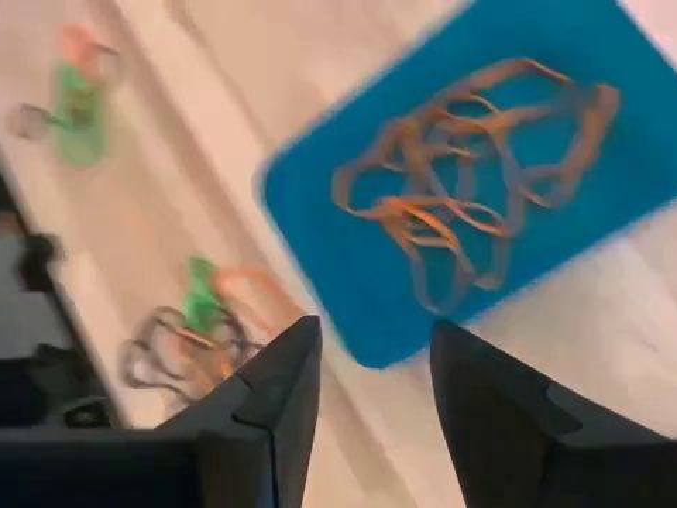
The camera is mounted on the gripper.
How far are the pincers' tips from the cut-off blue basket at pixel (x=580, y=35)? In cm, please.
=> 20.9
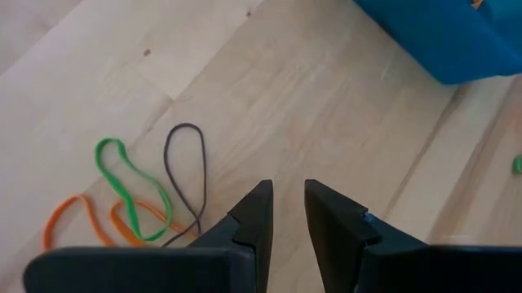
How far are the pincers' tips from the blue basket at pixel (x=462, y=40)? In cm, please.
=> 19.2
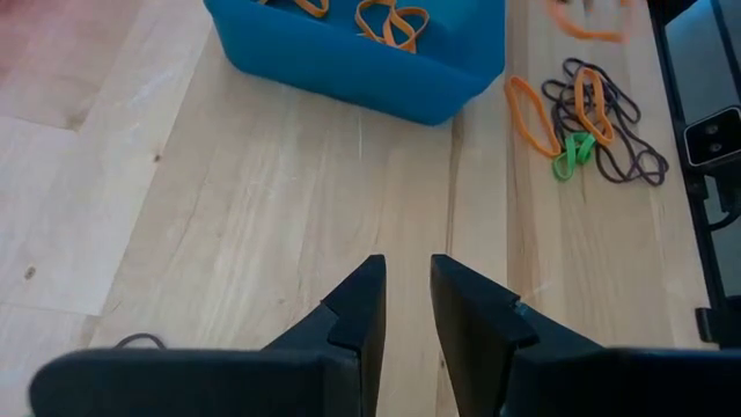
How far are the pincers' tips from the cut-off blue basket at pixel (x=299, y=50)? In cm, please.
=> 17.4
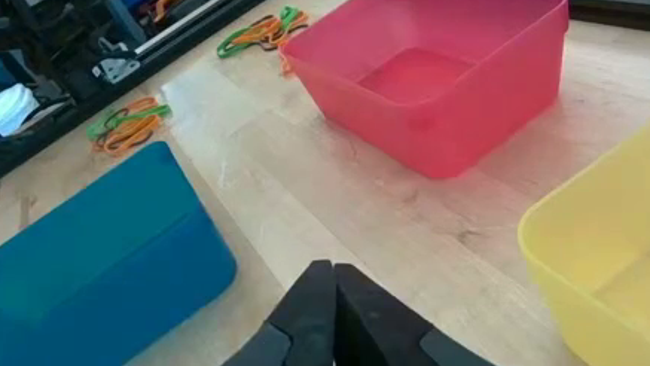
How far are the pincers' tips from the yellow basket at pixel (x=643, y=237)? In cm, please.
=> 18.3
